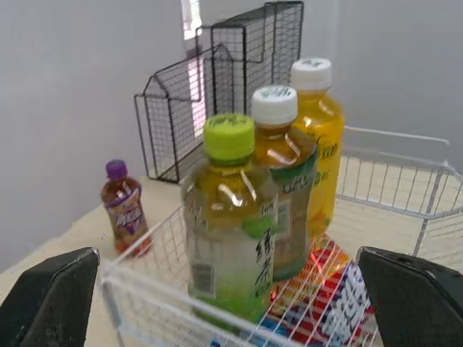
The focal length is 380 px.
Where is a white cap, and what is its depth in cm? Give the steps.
Pixel: (275, 102)
Opposite edges: (252, 105), (297, 105)
Span in the image = 297 - 252 = 45 px
Physical span ≈ 3.0 cm
Distance = focal length * physical span / span in the image = 380 * 3.0 / 45 = 25.3 cm
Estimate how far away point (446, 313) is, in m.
0.07
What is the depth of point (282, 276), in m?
0.33
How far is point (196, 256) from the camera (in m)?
0.25
